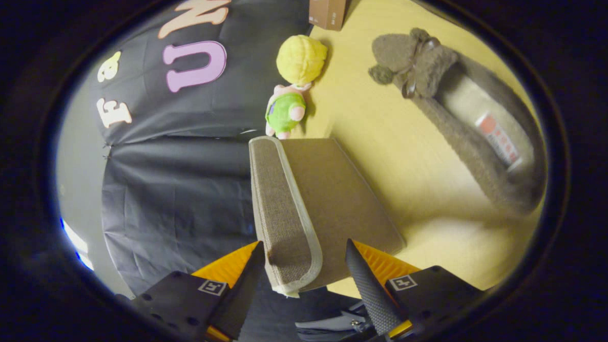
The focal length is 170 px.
**Next: depth of the point at (x=207, y=240) minus depth of the point at (x=316, y=224). Measure in cm. Roughly is fine.**
45 cm

**Which one's further back, the point at (x=362, y=133) or the point at (x=320, y=83)?**
The point at (x=320, y=83)

**the depth at the point at (x=318, y=216), in cm? Roughly is fine.**
20 cm

**Guess how far the point at (x=287, y=240) is from the lens. Measure in cm. Roughly is fine.**
16 cm

**Is the point at (x=255, y=69) more than 100 cm from where the picture was taken? Write 1 for yes and 0 for no.**
0

**Any idea how far the point at (x=316, y=224) is from the point at (x=207, y=240), in cm? Roughly is fine.**
73 cm

